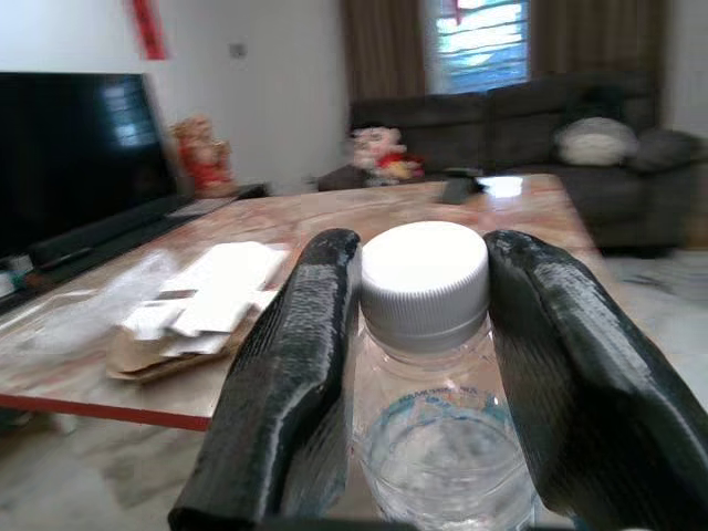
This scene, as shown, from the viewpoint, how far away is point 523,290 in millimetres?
74

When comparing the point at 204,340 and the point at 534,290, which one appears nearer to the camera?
the point at 534,290

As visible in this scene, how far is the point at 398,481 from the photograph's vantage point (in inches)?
4.61

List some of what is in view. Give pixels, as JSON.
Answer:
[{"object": "clear plastic bottle", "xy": [425, 436]}]

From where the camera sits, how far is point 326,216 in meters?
0.947

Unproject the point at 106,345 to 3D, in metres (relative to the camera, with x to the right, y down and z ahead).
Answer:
(-0.275, 0.095, 0.510)

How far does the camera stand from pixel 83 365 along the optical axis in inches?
19.65

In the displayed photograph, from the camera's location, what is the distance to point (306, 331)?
6.1 centimetres

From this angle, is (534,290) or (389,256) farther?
(389,256)

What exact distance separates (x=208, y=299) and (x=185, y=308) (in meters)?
0.039

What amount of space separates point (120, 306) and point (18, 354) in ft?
0.395

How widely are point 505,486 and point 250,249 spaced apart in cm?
61.6

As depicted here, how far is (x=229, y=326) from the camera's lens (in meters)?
0.490

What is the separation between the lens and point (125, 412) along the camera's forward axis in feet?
1.354

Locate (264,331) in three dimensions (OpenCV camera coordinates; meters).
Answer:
(-0.012, 0.010, 0.063)

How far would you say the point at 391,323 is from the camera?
88 millimetres

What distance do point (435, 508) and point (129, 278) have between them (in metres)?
0.507

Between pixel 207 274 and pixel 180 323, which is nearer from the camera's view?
pixel 180 323
